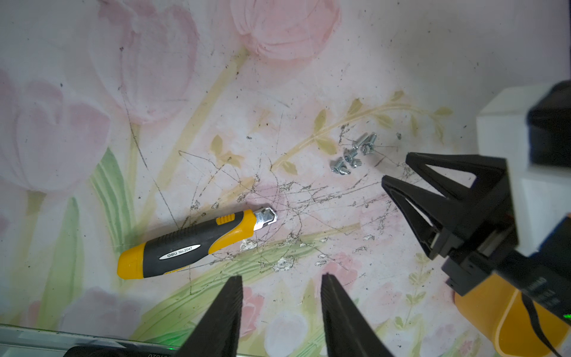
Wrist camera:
[request] Calculate the end-effector-frame translation, excluding approach, that aligns the gripper with the screw at (359, 142). (Unit: cm) Answer in a sentence.
[reply] The move is 9.3 centimeters to the right and 1.2 centimeters up.
[request] How far is the yellow-black utility knife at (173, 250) displaced sideways from the gripper fingers (cm)? Tell me briefly.
[reply] Looks like 10.5 centimeters to the left.
[request] I need the approach-axis distance from the fingertips to the yellow-black utility knife. (Unit: cm) Tell me briefly.
[reply] Around 8.0 centimeters to go.
[request] Compute the distance along the gripper's forward axis from the finger tips to the screw at (359, 142). (Unit: cm) Tell me briefly.
[reply] About 16.8 centimeters along the axis.
